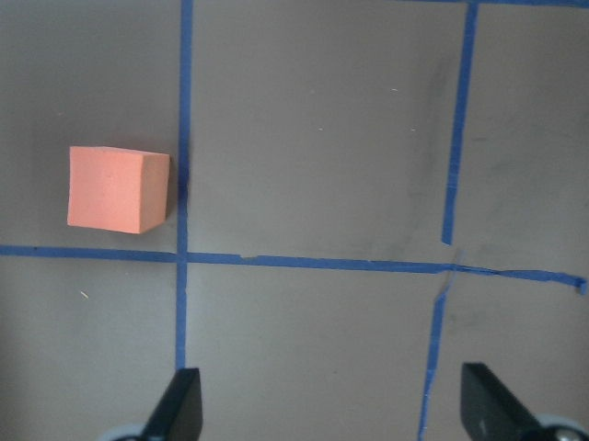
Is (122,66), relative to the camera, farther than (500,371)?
No

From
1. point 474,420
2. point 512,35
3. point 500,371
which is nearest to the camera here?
point 474,420

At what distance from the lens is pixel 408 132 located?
0.38m

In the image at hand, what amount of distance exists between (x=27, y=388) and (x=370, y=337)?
0.34 metres

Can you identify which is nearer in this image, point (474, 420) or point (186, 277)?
point (474, 420)

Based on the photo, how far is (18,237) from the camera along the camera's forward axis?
39.9 cm

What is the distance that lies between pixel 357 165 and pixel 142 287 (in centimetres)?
23.2

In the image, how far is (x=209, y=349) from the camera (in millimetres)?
415

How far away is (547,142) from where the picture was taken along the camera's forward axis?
1.241 ft

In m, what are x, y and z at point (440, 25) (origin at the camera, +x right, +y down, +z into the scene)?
(0.123, -0.168, 0.363)

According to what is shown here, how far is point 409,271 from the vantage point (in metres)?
0.40

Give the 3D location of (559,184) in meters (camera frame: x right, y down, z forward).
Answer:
(0.237, -0.034, 0.384)

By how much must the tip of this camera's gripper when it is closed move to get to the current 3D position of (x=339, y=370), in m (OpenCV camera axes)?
(0.030, 0.088, 0.256)

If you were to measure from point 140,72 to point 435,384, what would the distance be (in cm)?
40.1

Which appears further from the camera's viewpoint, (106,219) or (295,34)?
(295,34)

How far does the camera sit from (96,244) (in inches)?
15.73

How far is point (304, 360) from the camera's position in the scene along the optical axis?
1.362ft

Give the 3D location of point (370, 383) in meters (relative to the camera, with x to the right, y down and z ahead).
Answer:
(0.073, 0.159, 0.418)

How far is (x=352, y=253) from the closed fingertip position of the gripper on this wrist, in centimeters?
24.2

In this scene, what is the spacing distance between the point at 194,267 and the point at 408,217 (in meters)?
0.20

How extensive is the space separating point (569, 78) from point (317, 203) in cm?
24.4

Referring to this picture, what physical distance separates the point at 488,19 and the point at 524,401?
1.181ft

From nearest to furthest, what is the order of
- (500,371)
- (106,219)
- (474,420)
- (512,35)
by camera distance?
(474,420), (106,219), (512,35), (500,371)

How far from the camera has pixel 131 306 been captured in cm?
40.9

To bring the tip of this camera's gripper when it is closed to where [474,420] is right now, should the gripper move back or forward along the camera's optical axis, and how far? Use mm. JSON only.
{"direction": "back", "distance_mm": 26}

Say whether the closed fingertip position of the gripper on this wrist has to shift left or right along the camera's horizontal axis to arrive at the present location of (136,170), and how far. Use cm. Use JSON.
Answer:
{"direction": "left", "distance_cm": 13.4}

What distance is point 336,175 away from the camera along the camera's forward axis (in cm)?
38.6
